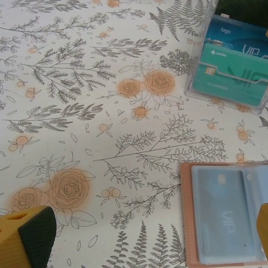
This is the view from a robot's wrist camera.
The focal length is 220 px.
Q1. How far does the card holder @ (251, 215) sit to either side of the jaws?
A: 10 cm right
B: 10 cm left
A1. A

